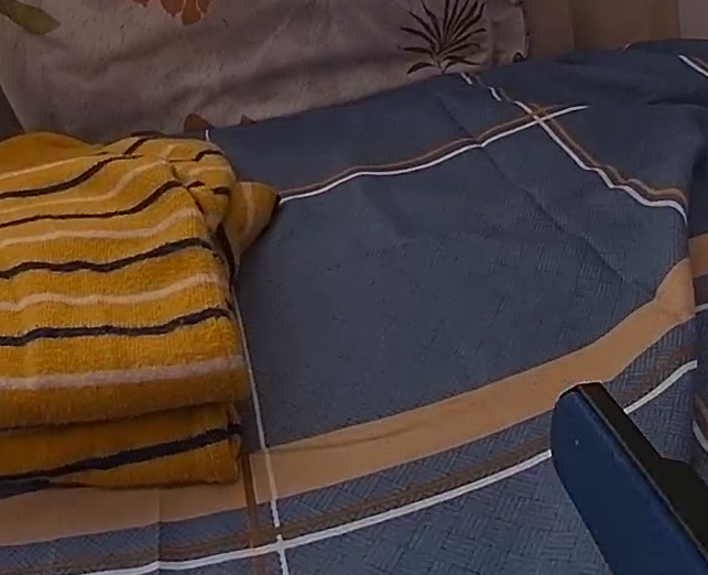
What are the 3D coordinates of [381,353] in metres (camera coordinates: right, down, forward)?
(0.012, 0.028, 0.293)

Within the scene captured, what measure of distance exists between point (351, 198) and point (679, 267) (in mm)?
198

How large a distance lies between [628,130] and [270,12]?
0.902ft

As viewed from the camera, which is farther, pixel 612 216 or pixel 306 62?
pixel 306 62

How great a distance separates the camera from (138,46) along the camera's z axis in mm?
470

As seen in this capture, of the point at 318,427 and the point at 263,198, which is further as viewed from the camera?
the point at 263,198

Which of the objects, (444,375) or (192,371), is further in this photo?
(444,375)

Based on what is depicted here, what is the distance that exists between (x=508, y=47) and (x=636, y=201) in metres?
0.291

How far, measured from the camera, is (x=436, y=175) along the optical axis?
1.348ft

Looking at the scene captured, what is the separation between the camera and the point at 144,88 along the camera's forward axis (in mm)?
498

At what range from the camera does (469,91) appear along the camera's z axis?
0.495m

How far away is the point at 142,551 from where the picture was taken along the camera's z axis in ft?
0.703

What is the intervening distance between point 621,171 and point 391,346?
0.616 feet

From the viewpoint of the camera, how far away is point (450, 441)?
247 millimetres

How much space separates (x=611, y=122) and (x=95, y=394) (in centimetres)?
36.2

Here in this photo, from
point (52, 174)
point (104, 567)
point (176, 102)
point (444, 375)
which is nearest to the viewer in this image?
point (104, 567)

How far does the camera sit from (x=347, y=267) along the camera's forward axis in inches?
13.65

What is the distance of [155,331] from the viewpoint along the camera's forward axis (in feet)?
0.791

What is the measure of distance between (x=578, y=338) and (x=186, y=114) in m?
0.368

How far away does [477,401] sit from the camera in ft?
0.862

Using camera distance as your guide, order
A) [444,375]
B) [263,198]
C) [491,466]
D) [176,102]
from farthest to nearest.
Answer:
[176,102], [263,198], [444,375], [491,466]

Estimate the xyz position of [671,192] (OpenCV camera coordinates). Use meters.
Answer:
(0.170, -0.045, 0.331)

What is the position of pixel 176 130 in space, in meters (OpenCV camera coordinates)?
(-0.144, -0.126, 0.527)
